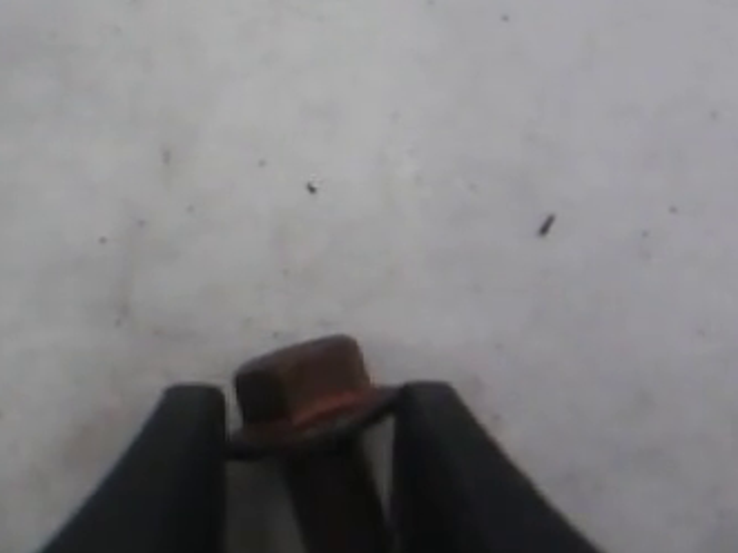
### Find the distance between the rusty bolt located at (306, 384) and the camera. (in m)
0.123 meters.

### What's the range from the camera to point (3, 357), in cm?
13.0 centimeters.

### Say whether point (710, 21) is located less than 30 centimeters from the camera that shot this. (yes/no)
Yes.

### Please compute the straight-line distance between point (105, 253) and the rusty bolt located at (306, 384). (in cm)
3.1 centimeters.

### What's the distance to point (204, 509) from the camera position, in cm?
9.8 centimeters.

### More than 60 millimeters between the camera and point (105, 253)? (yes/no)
Yes.

